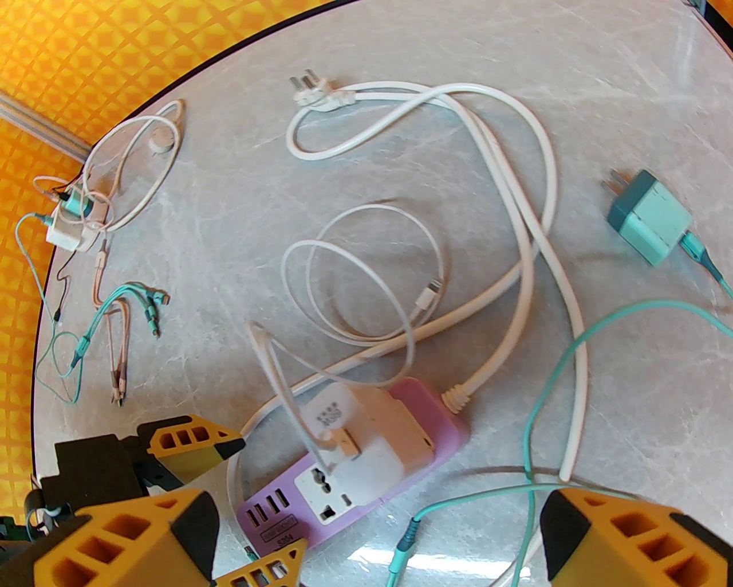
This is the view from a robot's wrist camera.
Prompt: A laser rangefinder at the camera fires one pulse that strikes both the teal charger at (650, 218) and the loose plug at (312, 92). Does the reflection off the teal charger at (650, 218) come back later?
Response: no

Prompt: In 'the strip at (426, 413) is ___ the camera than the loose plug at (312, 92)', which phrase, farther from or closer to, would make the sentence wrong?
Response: farther from

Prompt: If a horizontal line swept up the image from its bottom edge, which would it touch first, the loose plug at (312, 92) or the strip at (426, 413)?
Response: the strip

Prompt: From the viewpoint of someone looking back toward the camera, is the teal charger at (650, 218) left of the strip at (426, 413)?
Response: yes

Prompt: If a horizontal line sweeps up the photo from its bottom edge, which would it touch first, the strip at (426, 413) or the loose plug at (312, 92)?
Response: the strip

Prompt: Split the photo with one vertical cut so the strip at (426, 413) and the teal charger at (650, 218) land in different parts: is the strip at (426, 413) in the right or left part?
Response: left

